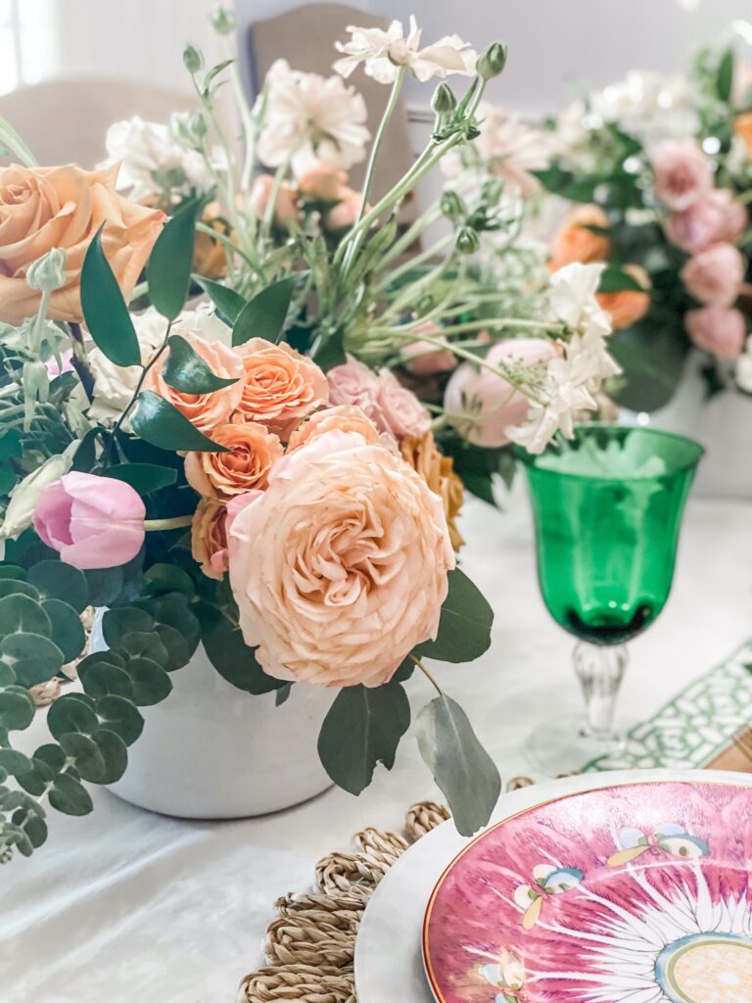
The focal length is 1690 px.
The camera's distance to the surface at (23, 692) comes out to 66 cm.
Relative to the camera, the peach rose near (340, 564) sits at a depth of 64 cm.
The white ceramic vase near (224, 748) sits 78 cm from the camera.
